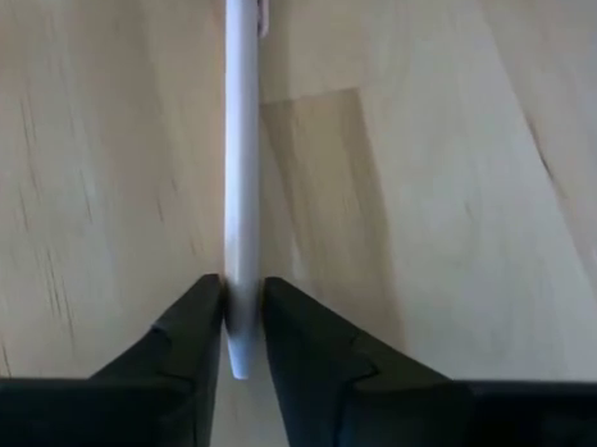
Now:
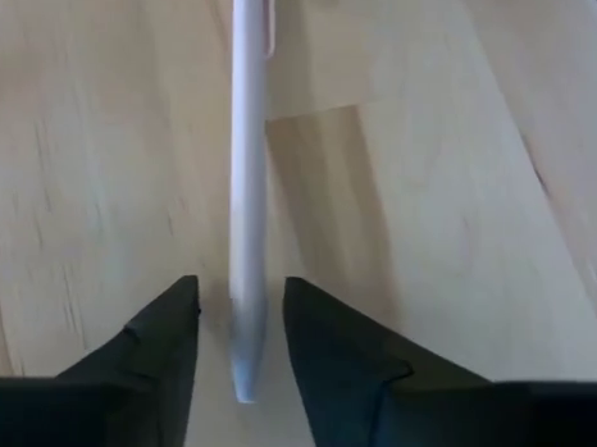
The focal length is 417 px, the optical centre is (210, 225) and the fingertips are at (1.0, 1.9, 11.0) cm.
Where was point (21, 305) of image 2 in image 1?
[5, 287]
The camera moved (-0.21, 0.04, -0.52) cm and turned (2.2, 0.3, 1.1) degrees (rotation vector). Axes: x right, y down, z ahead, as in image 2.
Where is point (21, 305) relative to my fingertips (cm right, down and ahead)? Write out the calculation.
In image 1: (5, 287)
Lens distortion: small
Without the rotation = (5, 287) rotated by (-2.2, -0.3, -1.1) degrees = (2, 308)
Parallax in x = 2 - 21 = -19 px
Pixels from centre = 2 - 210 = -208 px
Depth = (focal length * move right - pixels from centre * move ahead) / parallax = (417 * (-0.21) - (-208) * (-0.52)) / (-19) = (-87.57 - 108.16) / (-19) = -195.73 / (-19) = 10.3 cm
Right of the camera = (x - centre x) * depth / focal length = (21 - 210) * 10.3 / 417 = -4.7 cm
Down from the camera = (y - centre y) * depth / focal length = (305 - 225) * 10.3 / 417 = 2.0 cm
Offset = (right, down, depth) - fingertips = (-4.7, 2.0, 10.3) - (1.0, 1.9, 11.0) = (-5.7, 0.1, -0.7) cm
Would the fingertips close on that exact spot? no
